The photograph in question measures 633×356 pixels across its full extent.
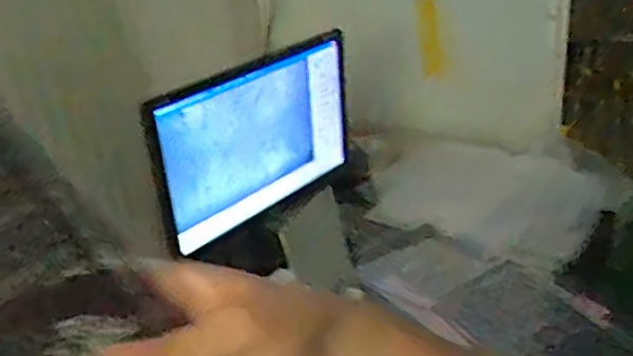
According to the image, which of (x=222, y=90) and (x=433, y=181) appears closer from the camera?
(x=222, y=90)

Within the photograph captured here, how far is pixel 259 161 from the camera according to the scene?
111.8 centimetres

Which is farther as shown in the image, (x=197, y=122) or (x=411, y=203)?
(x=411, y=203)

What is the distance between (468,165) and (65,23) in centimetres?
92.0

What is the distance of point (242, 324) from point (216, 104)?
794mm

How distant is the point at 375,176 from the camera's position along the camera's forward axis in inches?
54.95

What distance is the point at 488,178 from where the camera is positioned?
133.0 centimetres

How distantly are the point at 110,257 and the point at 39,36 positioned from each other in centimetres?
135.3

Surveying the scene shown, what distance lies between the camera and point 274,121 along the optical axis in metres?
1.138

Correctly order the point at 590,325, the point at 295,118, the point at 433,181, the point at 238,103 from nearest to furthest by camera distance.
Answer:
1. the point at 590,325
2. the point at 238,103
3. the point at 295,118
4. the point at 433,181

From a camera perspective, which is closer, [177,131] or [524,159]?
[177,131]

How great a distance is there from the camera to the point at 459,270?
1.070 metres

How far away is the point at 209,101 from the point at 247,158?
0.445ft

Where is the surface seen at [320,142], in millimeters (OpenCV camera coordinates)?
(7, -70, 1273)

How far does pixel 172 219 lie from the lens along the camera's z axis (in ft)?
3.467

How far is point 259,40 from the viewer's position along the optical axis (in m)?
1.594

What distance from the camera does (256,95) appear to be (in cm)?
107.7

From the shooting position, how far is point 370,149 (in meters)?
1.408

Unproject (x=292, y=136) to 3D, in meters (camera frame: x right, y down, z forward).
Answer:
(-0.044, -0.077, 1.198)

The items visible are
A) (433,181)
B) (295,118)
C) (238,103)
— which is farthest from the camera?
(433,181)

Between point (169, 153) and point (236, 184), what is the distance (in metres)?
0.145

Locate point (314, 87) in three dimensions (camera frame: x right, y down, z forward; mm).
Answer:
(-3, -165, 1179)

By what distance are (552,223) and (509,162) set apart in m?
0.175
